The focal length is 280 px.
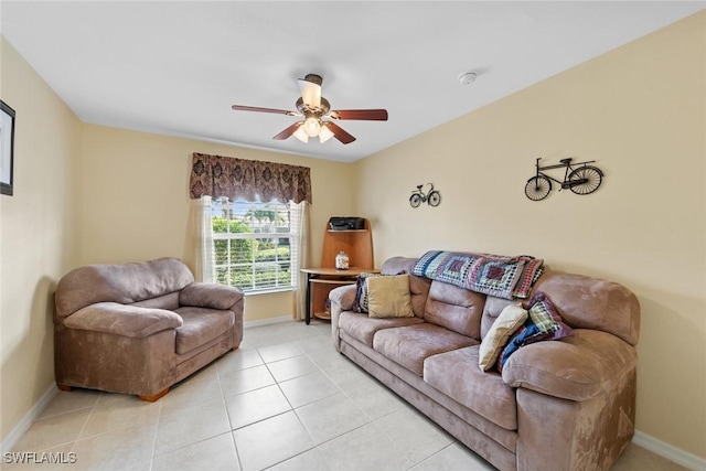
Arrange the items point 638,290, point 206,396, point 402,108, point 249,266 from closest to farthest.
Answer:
point 638,290
point 206,396
point 402,108
point 249,266

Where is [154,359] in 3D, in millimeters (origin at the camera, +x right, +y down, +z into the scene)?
(-1509, 942, 2148)

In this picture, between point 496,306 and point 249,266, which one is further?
point 249,266

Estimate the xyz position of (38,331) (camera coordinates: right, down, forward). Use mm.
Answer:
(-2321, 707, 2078)

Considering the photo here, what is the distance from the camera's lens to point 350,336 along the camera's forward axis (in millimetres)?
2795

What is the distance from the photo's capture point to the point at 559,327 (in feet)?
5.17

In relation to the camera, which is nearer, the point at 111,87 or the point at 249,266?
the point at 111,87

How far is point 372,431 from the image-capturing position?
1.84 m

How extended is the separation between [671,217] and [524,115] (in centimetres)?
122

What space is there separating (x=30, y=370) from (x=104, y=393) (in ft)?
1.71

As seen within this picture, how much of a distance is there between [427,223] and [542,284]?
4.91ft

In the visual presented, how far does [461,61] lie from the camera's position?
196 cm

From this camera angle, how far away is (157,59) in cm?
192

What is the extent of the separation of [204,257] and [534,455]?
359 centimetres

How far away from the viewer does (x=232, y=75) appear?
212 centimetres

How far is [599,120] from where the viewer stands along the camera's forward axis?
1934 millimetres

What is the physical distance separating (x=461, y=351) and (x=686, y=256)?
138 cm

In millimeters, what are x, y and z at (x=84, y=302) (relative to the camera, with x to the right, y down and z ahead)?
(-2151, 539, 2258)

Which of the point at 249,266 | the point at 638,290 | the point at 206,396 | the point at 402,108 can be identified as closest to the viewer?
the point at 638,290

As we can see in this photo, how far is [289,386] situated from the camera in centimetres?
238

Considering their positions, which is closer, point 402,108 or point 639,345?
point 639,345

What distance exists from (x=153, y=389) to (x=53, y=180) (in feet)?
6.22

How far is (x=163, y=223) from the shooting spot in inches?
132
